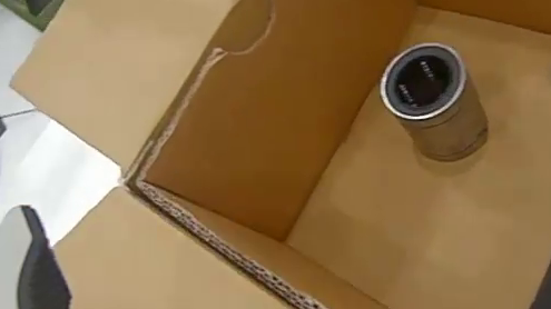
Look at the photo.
**Okay, and how long is the cylindrical bearing at (426, 88)? Round it.**
8 centimetres.

**To pick up the cylindrical bearing at (426, 88), how wide is it across? Round it.**
5 centimetres.

**Find the depth of the cylindrical bearing at (426, 88). Round it.**
34 centimetres.

